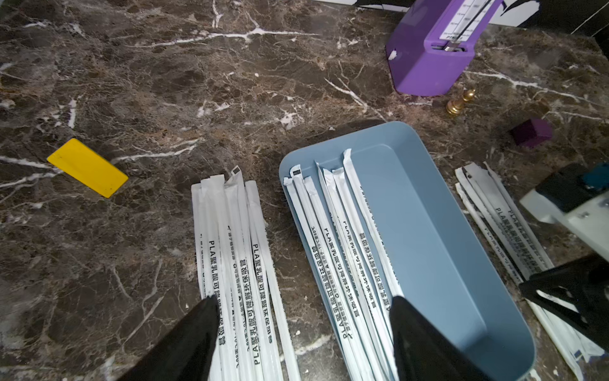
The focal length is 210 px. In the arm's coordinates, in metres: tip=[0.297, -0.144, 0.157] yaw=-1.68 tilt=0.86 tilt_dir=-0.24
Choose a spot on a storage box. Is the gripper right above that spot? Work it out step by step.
Storage box: at (429, 237)
Going straight down, the gripper lands at: (279, 289)
Offset right in the picture ≈ 0.187 m
Offset up in the picture ≈ 0.054 m
Picture right, in the arm's axes = (cos(yaw), sin(yaw)) = (cos(-1.68), sin(-1.68)) = (-0.109, -0.994)
Picture up, in the arm's axes = (-sin(yaw), cos(yaw)) = (0.994, -0.109)
Move = offset right × picture right + offset up × picture up = 0.187 × (-0.109, -0.994) + 0.054 × (0.994, -0.109) = (0.033, -0.192) m
Goal = tip + move = (0.297, -0.144) + (0.033, -0.192) = (0.330, -0.336) m
Distance to move = √(0.033² + (-0.192)²) = 0.195 m
Lined up (within 0.02 m)? 0.195 ≥ 0.02, so no
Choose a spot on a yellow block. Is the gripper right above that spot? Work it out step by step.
Yellow block: at (88, 167)
Going straight down, the gripper lands at: (279, 289)
Offset right in the picture ≈ -0.203 m
Offset up in the picture ≈ 0.110 m
Picture right, in the arm's axes = (cos(yaw), sin(yaw)) = (cos(-1.68), sin(-1.68)) = (-0.109, -0.994)
Picture up, in the arm's axes = (-sin(yaw), cos(yaw)) = (0.994, -0.109)
Move = offset right × picture right + offset up × picture up = -0.203 × (-0.109, -0.994) + 0.110 × (0.994, -0.109) = (0.131, 0.190) m
Goal = tip + move = (0.297, -0.144) + (0.131, 0.190) = (0.428, 0.046) m
Distance to move = √(0.131² + 0.190²) = 0.231 m
Lined up (within 0.02 m)? 0.231 ≥ 0.02, so no
